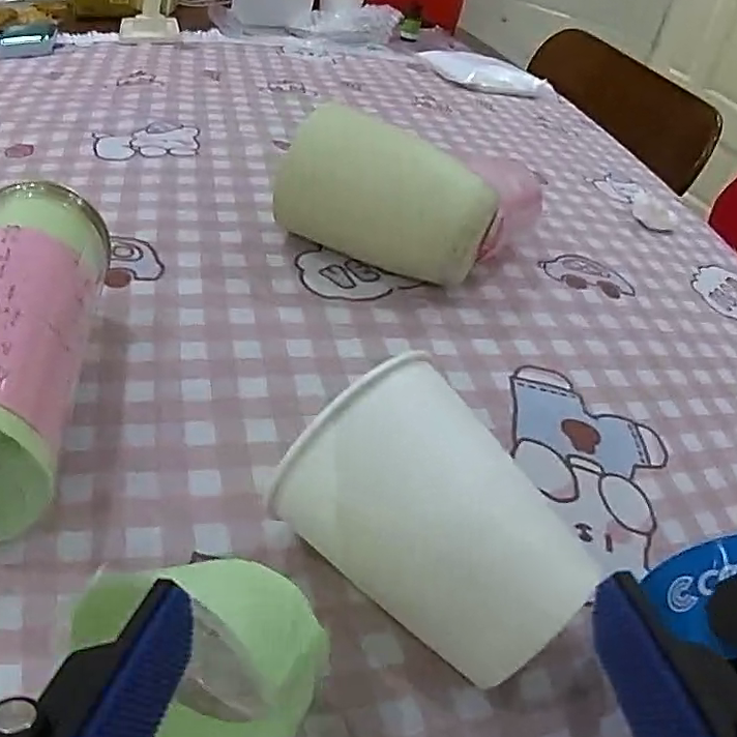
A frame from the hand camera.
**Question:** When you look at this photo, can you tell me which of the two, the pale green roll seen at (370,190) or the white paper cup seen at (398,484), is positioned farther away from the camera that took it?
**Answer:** the pale green roll

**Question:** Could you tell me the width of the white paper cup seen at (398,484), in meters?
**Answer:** 0.058 m

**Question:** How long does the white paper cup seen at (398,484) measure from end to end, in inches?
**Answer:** 3.5 in

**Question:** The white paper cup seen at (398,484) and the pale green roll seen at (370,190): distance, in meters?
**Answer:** 0.183 m

